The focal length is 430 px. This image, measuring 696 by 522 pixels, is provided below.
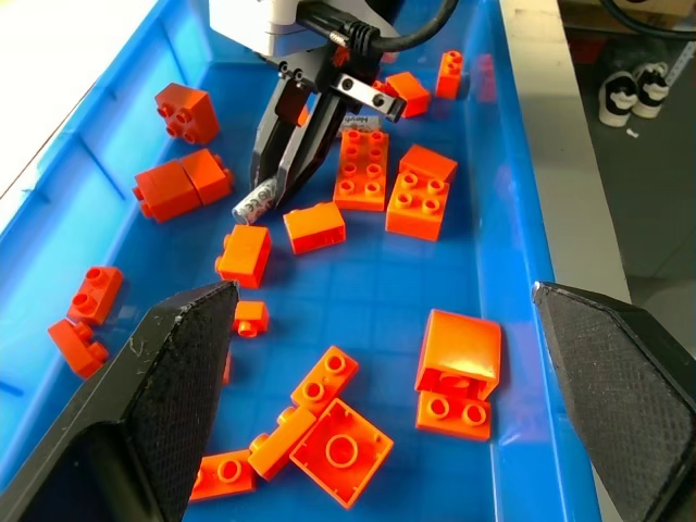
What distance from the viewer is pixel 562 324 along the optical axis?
0.09 meters

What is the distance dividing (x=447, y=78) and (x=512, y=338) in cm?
20.1

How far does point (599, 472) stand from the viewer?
0.07 m

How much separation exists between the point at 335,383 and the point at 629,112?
1.57 m

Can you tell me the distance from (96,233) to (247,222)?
77mm

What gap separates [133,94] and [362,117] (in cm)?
13.7

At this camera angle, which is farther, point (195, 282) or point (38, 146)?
point (38, 146)

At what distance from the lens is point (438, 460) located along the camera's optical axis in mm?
174

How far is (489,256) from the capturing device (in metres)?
0.21

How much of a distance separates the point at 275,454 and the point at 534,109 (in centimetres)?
28.6

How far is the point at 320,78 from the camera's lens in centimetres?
20.3

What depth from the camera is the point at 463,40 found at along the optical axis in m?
0.31

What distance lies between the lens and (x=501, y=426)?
6.77 inches

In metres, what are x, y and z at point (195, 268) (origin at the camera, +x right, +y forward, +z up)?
(-0.081, 0.228, -0.001)

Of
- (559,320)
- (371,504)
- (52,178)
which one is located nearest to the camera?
(559,320)

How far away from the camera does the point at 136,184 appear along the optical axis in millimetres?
249

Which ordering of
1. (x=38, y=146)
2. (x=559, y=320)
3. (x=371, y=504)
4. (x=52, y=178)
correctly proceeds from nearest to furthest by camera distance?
(x=559, y=320) → (x=371, y=504) → (x=52, y=178) → (x=38, y=146)

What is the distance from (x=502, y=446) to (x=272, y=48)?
18.3 cm

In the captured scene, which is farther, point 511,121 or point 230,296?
point 511,121

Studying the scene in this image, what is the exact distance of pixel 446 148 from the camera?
27.7 centimetres

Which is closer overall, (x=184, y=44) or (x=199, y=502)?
(x=199, y=502)

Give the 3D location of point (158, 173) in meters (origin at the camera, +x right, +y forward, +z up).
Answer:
(-0.109, 0.245, 0.053)

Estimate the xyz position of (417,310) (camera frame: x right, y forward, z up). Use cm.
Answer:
(3.5, 21.4, -2.2)
